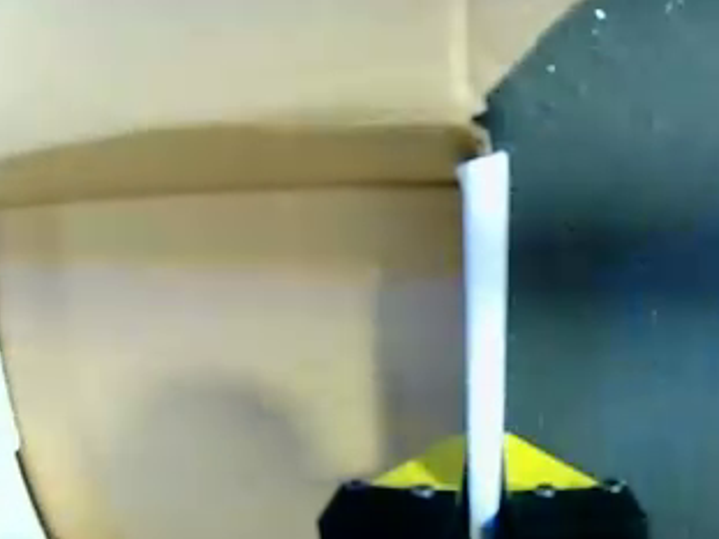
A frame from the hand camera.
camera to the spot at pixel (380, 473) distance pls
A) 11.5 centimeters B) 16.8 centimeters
A

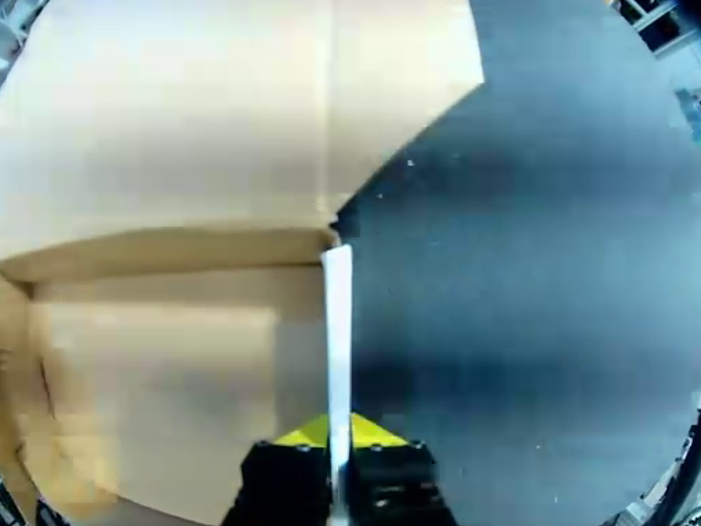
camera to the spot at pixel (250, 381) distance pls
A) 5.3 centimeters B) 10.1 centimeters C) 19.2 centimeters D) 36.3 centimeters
B

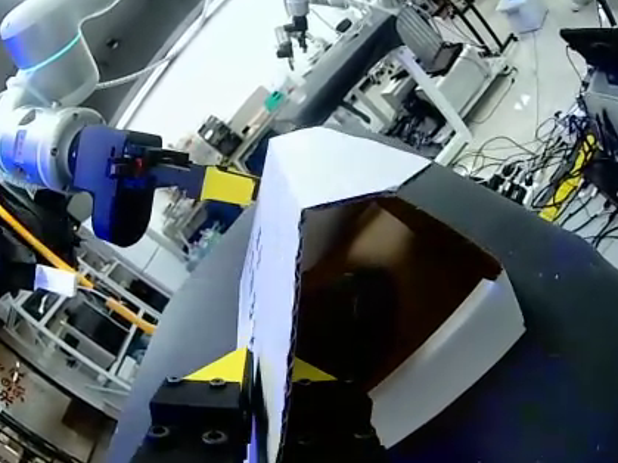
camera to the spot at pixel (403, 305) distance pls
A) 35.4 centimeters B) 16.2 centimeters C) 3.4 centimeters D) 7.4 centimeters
B

